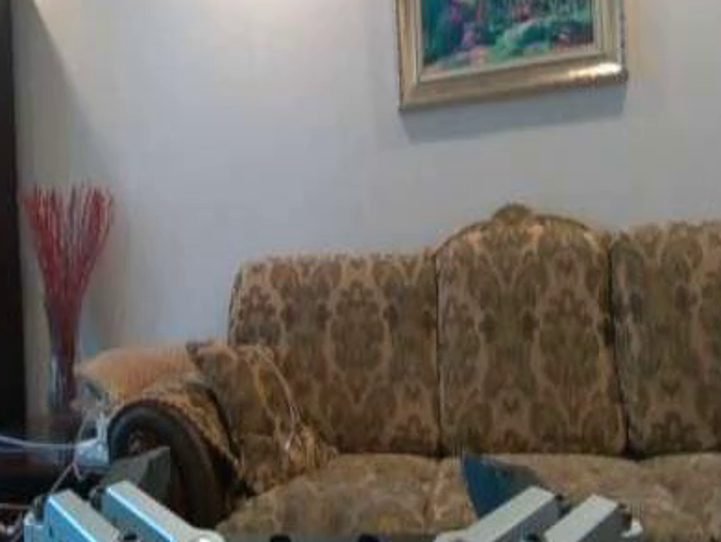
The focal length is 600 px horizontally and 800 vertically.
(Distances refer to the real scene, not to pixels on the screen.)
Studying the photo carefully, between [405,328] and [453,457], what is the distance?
347mm

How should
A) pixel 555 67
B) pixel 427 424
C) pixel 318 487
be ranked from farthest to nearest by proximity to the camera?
pixel 555 67
pixel 427 424
pixel 318 487

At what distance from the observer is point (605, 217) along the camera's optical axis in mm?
2258

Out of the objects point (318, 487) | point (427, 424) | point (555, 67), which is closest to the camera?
point (318, 487)

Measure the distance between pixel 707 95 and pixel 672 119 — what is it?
4.65 inches

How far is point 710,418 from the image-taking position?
1823 mm

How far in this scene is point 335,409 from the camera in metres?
2.02

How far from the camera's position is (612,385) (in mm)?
1915

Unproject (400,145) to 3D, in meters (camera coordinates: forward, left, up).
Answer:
(2.388, -0.144, 0.367)

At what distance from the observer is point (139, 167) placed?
2566 mm

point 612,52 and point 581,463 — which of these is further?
point 612,52

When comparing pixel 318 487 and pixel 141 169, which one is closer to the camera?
pixel 318 487

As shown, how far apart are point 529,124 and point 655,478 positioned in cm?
104.5

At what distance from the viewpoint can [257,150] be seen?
2.48 m

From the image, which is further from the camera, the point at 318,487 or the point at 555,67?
the point at 555,67

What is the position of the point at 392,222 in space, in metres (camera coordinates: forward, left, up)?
(2.386, -0.115, 0.141)

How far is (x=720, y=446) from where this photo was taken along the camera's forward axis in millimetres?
1807

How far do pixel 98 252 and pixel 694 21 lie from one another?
237.6cm

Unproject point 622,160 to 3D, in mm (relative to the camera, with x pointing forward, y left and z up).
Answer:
(2258, -908, 294)

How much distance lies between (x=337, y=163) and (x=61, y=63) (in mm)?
1367

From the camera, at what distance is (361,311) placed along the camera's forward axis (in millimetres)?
2088

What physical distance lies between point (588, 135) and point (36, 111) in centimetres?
237.5

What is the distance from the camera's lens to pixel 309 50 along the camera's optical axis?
244.3 cm
